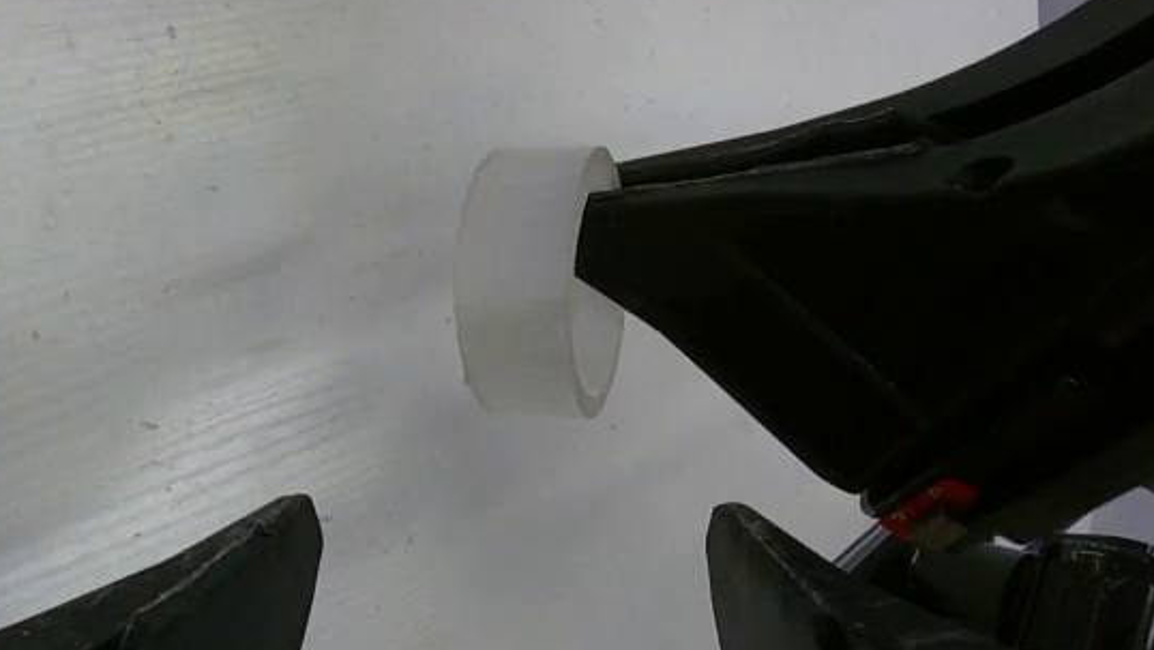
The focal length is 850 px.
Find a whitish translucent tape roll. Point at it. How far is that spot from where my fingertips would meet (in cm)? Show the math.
Where the fingertips would meet: pixel (509, 519), depth ≈ 14.9 cm
Whitish translucent tape roll: pixel (539, 335), depth ≈ 14.8 cm
Ahead = object depth − fingertip depth = 14.8 − 14.9 = -0.1 cm
Right of the fingertips ≈ 0.5 cm
Down from the fingertips ≈ -3.2 cm
Distance = √(ahead² + right² + down²) = √((-0.1)² + 0.5² + (-3.2)²) = 3.2 cm
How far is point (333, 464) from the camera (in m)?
0.253
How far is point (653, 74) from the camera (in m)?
0.319
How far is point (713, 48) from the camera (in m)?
0.338
